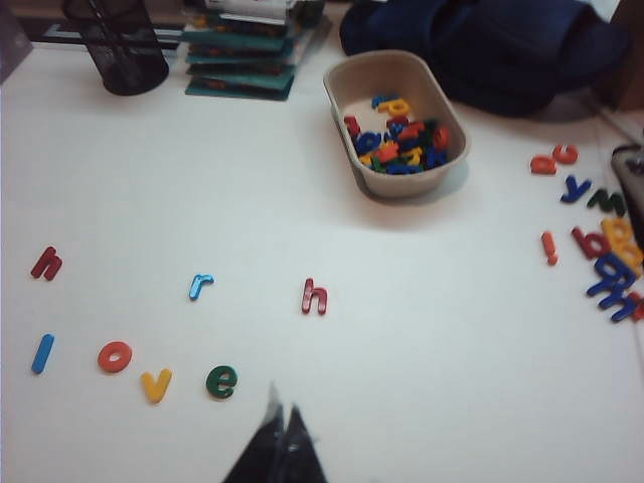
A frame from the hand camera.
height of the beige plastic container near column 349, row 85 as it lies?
4.8 centimetres
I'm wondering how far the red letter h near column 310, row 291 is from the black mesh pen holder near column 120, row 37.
37.3 centimetres
